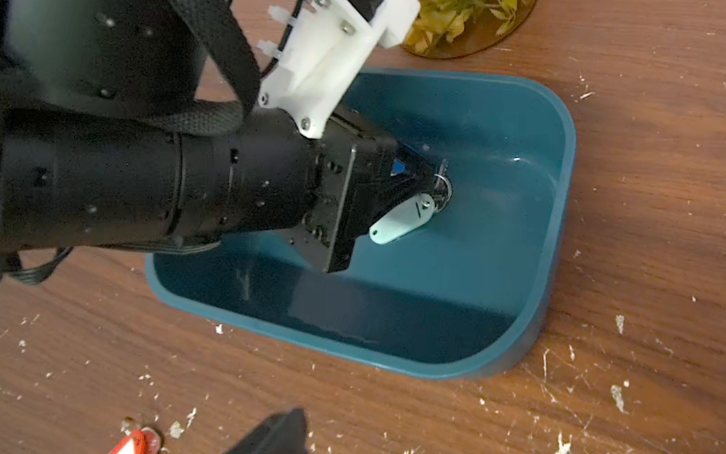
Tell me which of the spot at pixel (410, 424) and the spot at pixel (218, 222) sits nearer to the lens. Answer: The spot at pixel (218, 222).
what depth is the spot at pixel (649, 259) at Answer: Around 25.0 cm.
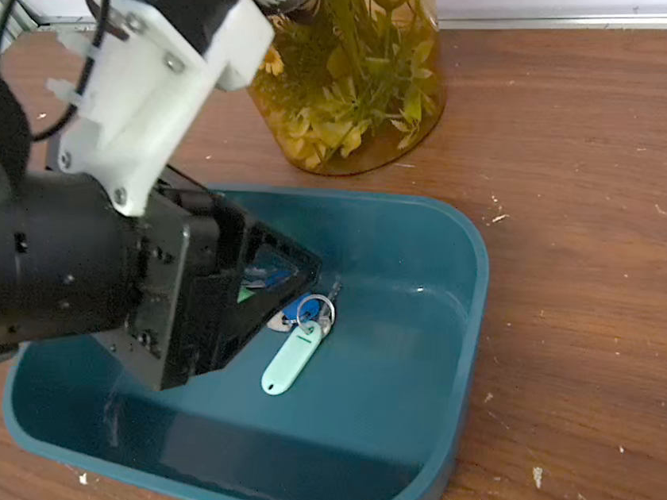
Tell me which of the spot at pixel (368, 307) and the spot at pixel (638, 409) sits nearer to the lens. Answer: The spot at pixel (638, 409).
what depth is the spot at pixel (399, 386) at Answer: Around 30.3 cm.
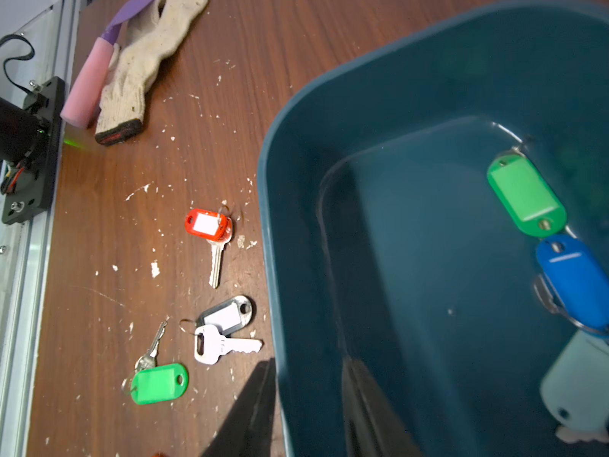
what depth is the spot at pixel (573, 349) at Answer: Around 12.7 cm.
